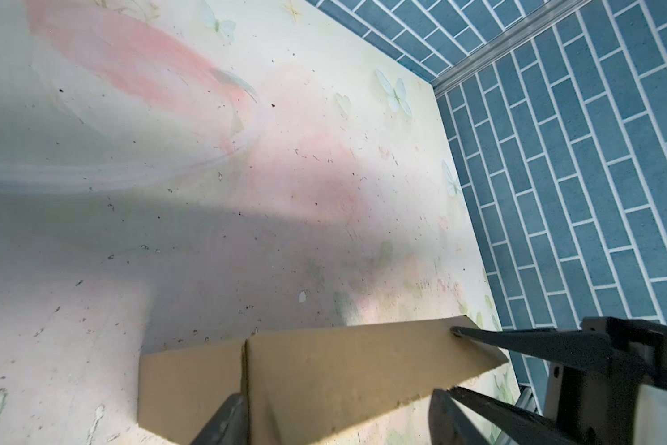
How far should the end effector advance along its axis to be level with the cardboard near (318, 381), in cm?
2.1 centimeters

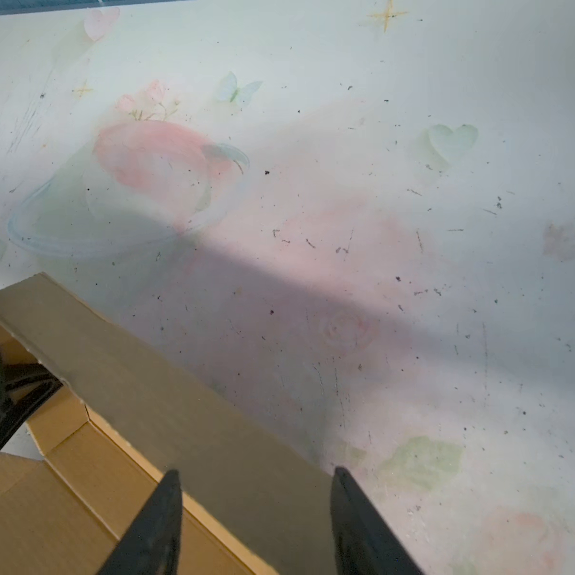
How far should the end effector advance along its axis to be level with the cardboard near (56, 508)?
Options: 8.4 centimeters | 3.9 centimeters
8.4 centimeters

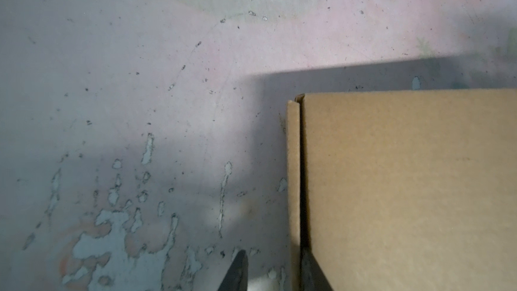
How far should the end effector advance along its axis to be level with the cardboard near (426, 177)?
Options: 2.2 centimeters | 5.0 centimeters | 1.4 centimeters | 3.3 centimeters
3.3 centimeters

